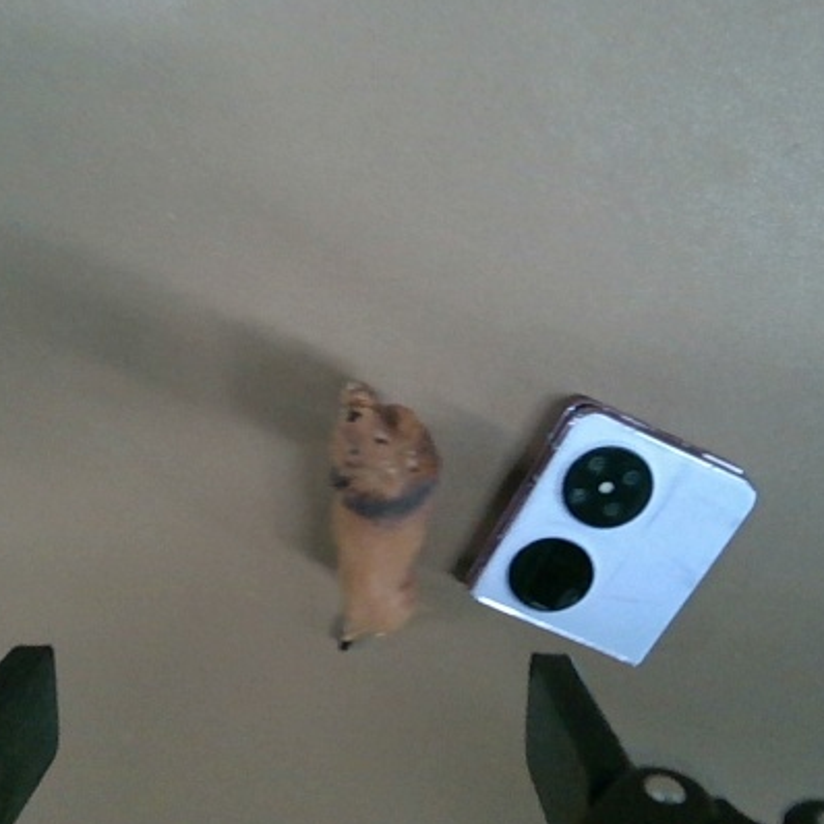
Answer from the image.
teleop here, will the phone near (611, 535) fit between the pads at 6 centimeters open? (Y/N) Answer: N
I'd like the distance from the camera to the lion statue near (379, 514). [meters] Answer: The lion statue near (379, 514) sits about 0.231 meters away.
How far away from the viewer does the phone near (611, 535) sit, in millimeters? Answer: Close to 278 millimeters.
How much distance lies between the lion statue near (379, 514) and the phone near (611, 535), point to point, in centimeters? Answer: The distance is about 9.6 centimeters.
